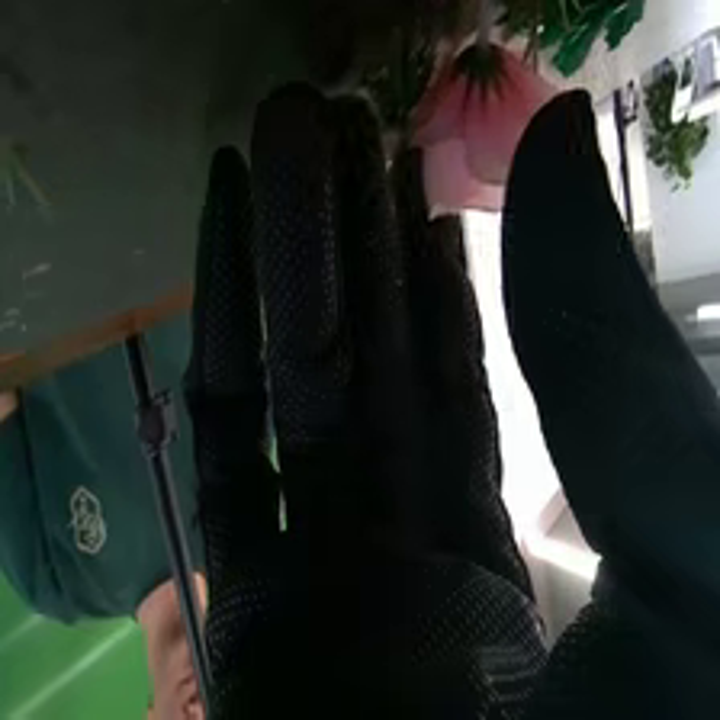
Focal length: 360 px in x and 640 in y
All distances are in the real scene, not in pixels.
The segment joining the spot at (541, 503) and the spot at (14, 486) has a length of 2.851 meters.
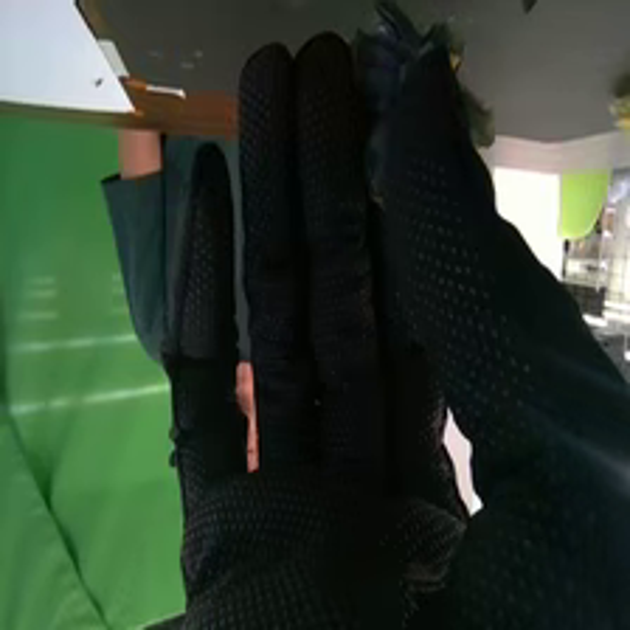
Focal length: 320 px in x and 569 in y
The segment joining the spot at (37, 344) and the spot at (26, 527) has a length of 0.377 meters.
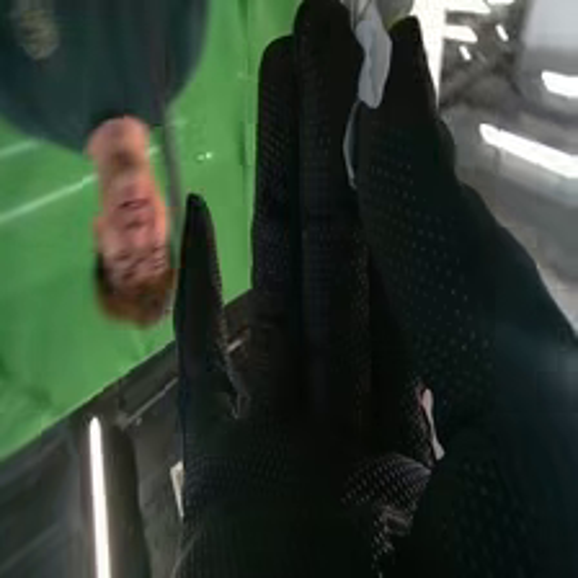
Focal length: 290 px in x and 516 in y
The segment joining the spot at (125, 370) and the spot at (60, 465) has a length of 1.851 meters.
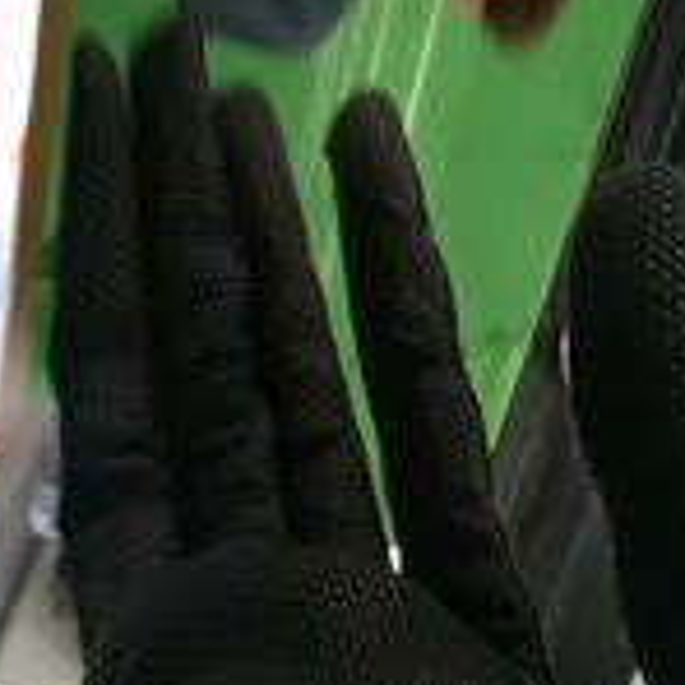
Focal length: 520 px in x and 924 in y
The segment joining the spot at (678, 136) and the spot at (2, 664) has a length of 3.709 meters.
